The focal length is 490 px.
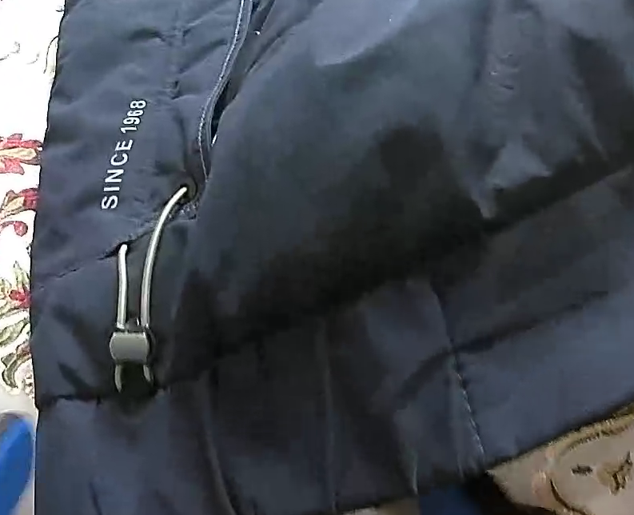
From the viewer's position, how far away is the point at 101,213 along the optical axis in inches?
6.16

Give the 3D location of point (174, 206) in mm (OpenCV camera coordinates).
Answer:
(-44, -16, 148)

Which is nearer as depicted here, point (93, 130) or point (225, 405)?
point (225, 405)

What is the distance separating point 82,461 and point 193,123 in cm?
12.1

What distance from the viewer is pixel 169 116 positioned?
17.7cm

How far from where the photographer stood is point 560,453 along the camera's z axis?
125 mm

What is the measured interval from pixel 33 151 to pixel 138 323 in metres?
0.122

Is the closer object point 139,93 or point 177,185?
point 177,185

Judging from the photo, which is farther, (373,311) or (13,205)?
(13,205)

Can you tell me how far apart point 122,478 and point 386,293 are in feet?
0.267

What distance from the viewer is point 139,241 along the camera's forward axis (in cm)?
14.3

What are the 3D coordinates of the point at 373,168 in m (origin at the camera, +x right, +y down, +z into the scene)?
(0.012, -0.019, 0.103)

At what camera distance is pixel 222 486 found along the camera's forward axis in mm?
105

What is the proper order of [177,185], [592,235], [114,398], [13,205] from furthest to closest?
[13,205] → [177,185] → [114,398] → [592,235]

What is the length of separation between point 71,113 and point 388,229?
160mm

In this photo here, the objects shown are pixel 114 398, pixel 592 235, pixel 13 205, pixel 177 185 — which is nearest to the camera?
pixel 592 235

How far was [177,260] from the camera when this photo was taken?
0.436ft

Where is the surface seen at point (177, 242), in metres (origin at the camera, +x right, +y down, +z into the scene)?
(-0.039, -0.004, 0.136)

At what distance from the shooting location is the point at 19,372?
147 mm

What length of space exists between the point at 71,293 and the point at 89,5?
0.587 ft

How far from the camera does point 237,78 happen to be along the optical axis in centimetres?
17.3

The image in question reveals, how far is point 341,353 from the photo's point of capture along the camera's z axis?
10.7 centimetres

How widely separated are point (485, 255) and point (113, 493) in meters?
0.107
